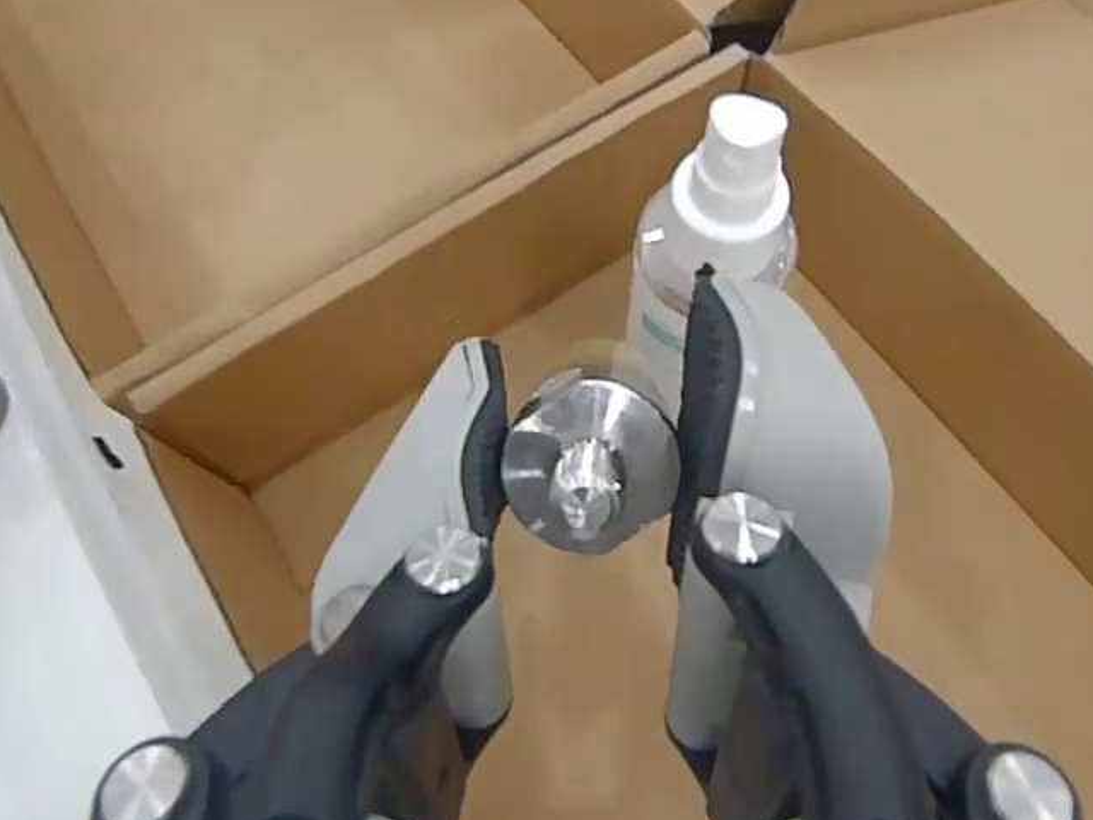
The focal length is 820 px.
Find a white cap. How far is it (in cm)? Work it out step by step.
Position in the image: (730, 187)
Edges: (730, 94), (730, 243)
Size in pixels = 243 − 94 = 149 px
Real size ≈ 3.2 cm
Distance = focal length × real size / size in pixels = 820 × 3.2 / 149 = 17.6 cm
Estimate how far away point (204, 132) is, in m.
0.33
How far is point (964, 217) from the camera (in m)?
0.23
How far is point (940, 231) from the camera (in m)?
0.24
